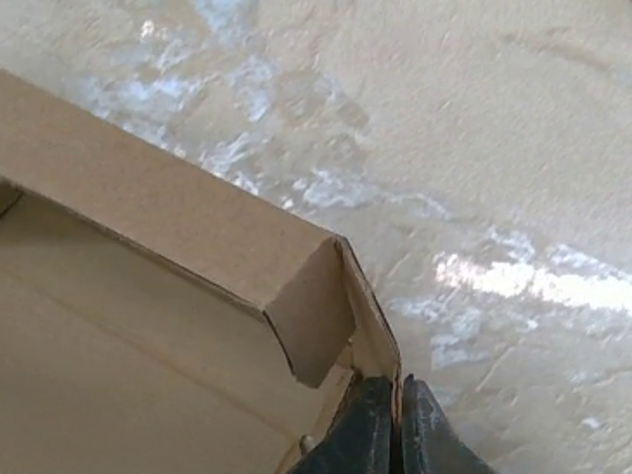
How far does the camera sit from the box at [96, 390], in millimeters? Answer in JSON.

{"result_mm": 215}

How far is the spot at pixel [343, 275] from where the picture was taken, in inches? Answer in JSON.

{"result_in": 5.2}

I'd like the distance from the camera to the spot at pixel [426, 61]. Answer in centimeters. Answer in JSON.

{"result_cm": 21.5}

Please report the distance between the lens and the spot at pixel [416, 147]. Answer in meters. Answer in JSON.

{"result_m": 0.210}

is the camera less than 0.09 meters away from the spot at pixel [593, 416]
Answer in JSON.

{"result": false}

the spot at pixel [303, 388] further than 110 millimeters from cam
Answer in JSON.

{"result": true}

